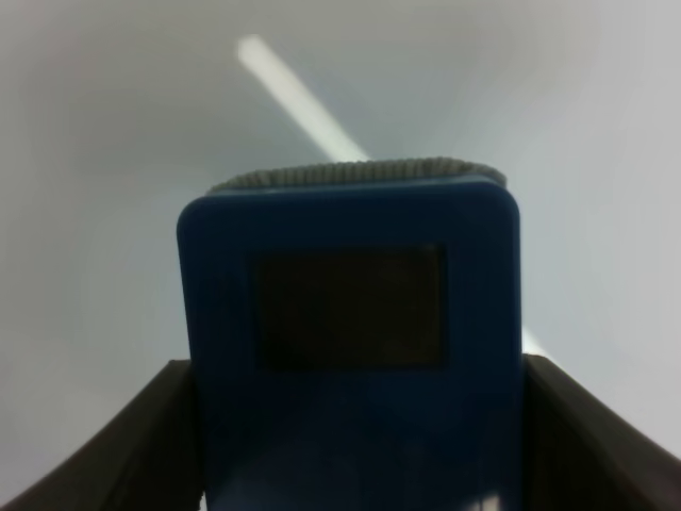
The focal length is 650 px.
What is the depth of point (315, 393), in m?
0.103
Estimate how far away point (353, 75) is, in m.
0.198
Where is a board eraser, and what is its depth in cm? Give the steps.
Position in the image: (351, 319)
Opposite edges: (189, 340), (519, 333)
Size in the image = sqrt((519 - 189)**2 + (340 - 333)**2) = 330 px
Physical size ~ 5.2 cm
Distance from the camera = focal length * physical size / size in the image = 650 * 5.2 / 330 = 10.2 cm
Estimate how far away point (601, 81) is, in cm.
19.9
